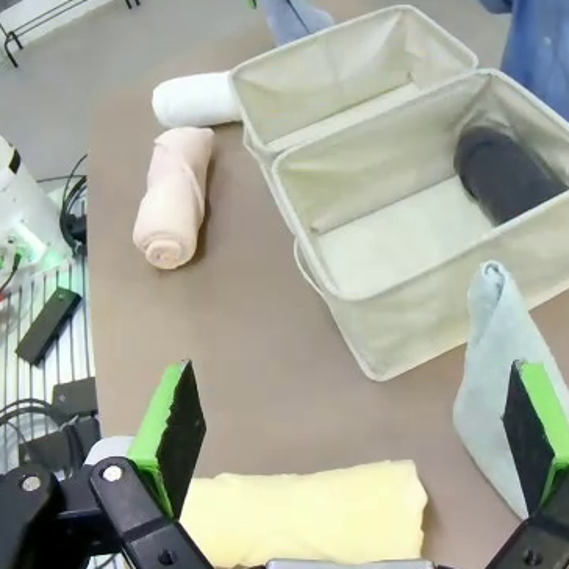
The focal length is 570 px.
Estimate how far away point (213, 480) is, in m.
0.466
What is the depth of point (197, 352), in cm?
62.2
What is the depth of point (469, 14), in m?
2.635
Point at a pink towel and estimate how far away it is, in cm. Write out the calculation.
Position in the image: (172, 208)
Endpoints: (146, 189), (204, 203)
Apparent size = sqrt((204 - 146)**2 + (203 - 189)**2) = 60 px
Actual size ~ 7.8 cm
Depth = focal length * actual size / apparent size = 570 * 7.8 / 60 = 74.1 cm
